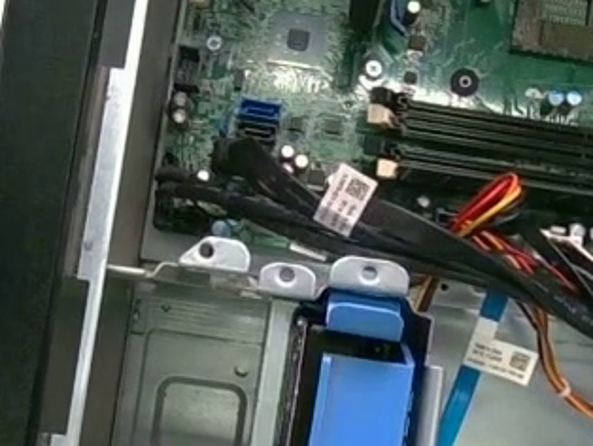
> Can you tell me which is farther away, the disk at (359, 390) or the spot at (440, 344)? Reply in plain English.
Of the pair the disk at (359, 390) and the spot at (440, 344), the one farther out is the spot at (440, 344).
> In this picture, how far from the camera is the spot at (505, 407)? Reply in plain English.
The depth of the spot at (505, 407) is 0.316 m.
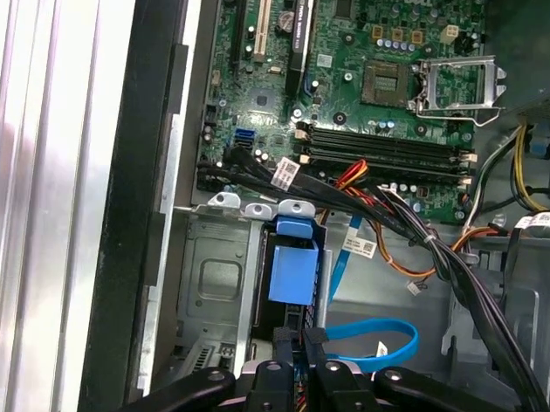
> Can you tell me which is farther away, the spot at (542, 314) or the spot at (202, 278)? Reply in plain English.
Of the pair the spot at (542, 314) and the spot at (202, 278), the one farther out is the spot at (202, 278).
> In this picture, how far from the camera is the spot at (217, 209)? Reply in plain English.
The depth of the spot at (217, 209) is 0.173 m.
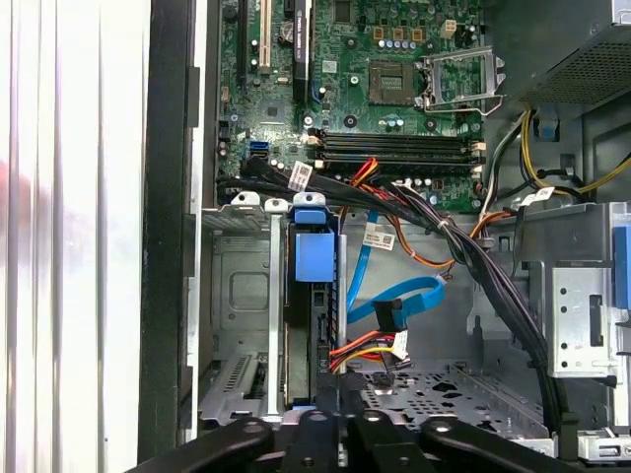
> Can you tell me which is farther away, the spot at (65, 285) or the spot at (294, 244)? Reply in plain English.
Of the pair the spot at (65, 285) and the spot at (294, 244), the one farther out is the spot at (65, 285).
> In this picture, how far from the camera is the spot at (192, 333)? Reply in plain English.
The depth of the spot at (192, 333) is 0.196 m.
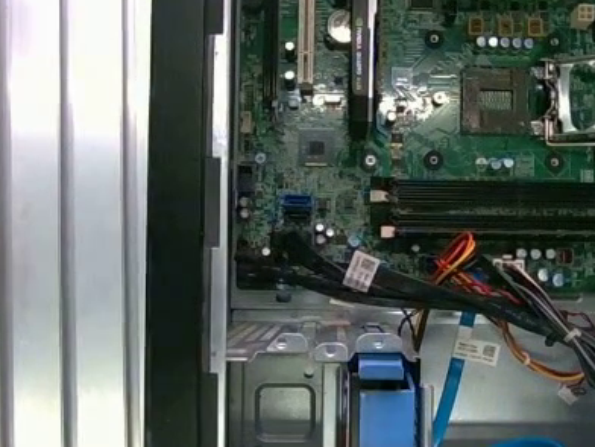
> Can you tell me which is farther away, the spot at (342, 431) or the spot at (533, 52)? Reply in plain English.
Of the pair the spot at (342, 431) and the spot at (533, 52), the one farther out is the spot at (533, 52).
> In this picture, how far from the camera is the spot at (34, 181)? Reply in plain English.
The depth of the spot at (34, 181) is 0.398 m.
